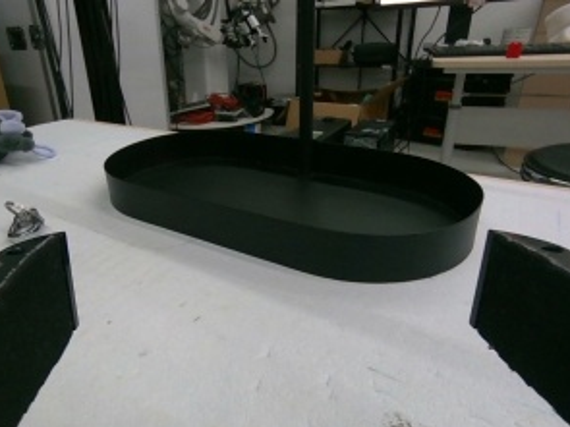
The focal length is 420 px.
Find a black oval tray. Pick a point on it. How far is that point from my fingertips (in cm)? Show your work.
Where the fingertips would meet: pixel (261, 263), depth ≈ 11.2 cm
Black oval tray: pixel (362, 217), depth ≈ 29.8 cm
Forward = object depth − fingertip depth = 29.8 − 11.2 = 18.6 cm
Right of the fingertips ≈ 8.7 cm
Down from the fingertips ≈ -1.9 cm
Straight-line distance = √(forward² + right² + down²) = √(18.6² + 8.7² + (-1.9)²) = 20.6 cm
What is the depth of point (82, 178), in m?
0.411
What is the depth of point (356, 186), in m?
0.346
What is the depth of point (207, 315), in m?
0.209
